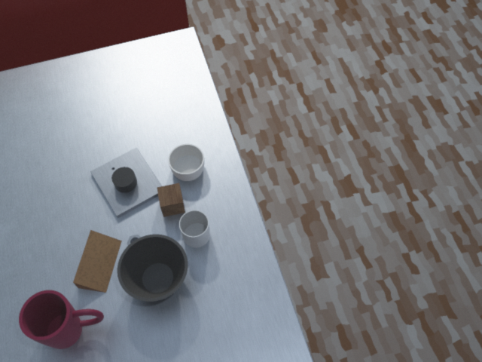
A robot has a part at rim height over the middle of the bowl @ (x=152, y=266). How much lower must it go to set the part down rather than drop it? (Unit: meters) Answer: 0.055
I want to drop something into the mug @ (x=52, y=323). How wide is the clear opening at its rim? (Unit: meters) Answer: 0.067
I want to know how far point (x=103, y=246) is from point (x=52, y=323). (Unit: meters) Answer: 0.152
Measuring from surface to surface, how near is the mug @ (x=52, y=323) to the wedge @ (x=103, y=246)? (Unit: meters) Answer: 0.039
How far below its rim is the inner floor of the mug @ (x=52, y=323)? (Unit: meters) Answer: 0.092
